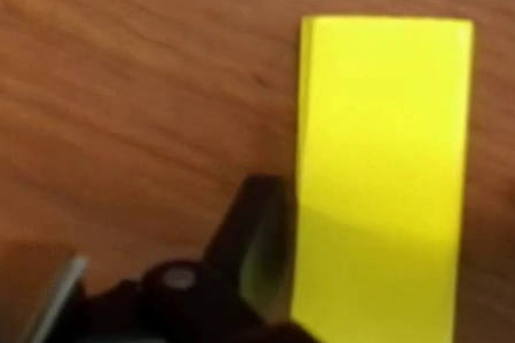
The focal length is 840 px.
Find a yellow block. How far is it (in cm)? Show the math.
Pixel: (385, 64)
Edge pixels: (297, 180), (462, 188)
Apparent span = √((462 - 297)² + (188 - 180)²) = 165 px
Actual span ≈ 2.9 cm
Depth = focal length × actual span / apparent span = 840 × 2.9 / 165 = 14.8 cm
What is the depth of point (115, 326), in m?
0.116
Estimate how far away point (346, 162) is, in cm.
14.8
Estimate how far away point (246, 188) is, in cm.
15.5
